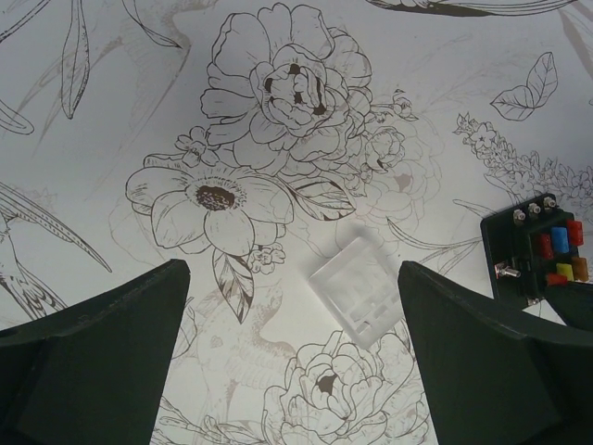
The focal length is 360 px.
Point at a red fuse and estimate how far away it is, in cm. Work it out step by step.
Pixel: (573, 226)
Opposite edges: (574, 220), (576, 245)
Span in the image = √((576 − 574)² + (245 − 220)²) = 25 px
Actual span ≈ 1.9 cm
Distance from the camera = focal length × actual span ÷ span in the image = 360 × 1.9 ÷ 25 = 27.4 cm
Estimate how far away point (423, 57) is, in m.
0.246
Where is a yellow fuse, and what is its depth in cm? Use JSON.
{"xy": [565, 269], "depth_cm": 26.7}
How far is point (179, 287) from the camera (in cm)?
13.8
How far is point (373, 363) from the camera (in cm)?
26.9
